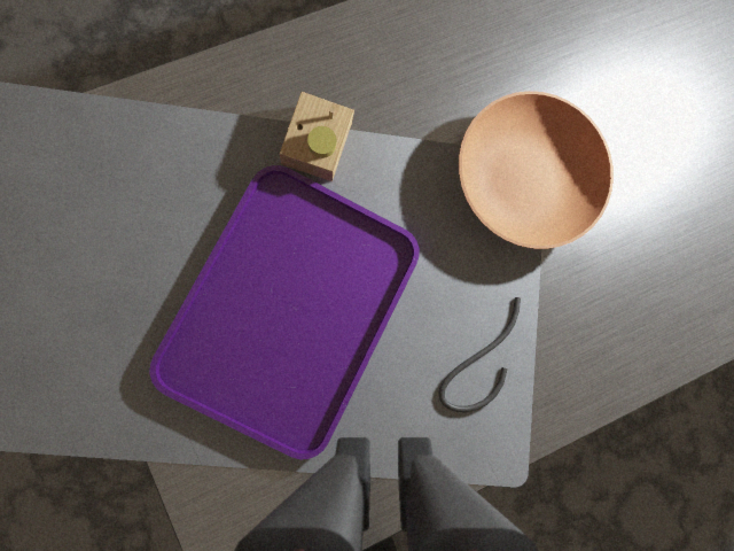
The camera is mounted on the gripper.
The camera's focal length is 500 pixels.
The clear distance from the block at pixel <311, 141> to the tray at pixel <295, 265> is 0.5 cm.
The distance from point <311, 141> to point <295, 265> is 11.9 cm.
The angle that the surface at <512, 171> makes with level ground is 0 degrees.
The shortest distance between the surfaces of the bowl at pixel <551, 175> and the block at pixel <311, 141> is 10.9 cm.
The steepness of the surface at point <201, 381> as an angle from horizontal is 0 degrees.
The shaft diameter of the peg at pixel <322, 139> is 2.7 cm.
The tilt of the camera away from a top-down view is 8 degrees.
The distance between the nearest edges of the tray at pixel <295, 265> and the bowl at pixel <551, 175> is 6.1 cm.
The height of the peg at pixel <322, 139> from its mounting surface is 1.2 cm.
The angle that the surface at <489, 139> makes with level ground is 32 degrees.
